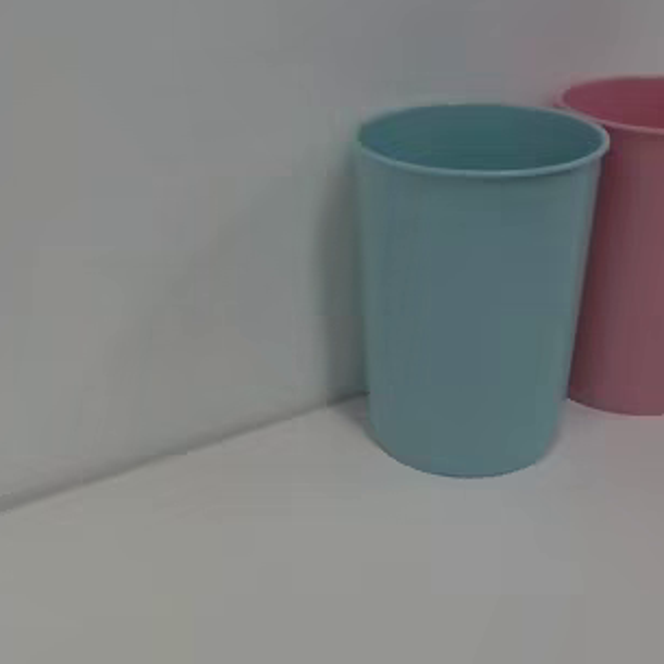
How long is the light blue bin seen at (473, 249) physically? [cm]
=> Roughly 26.2 centimeters.
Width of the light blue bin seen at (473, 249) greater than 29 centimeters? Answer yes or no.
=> No.
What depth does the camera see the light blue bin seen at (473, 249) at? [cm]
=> Roughly 51.0 centimeters.
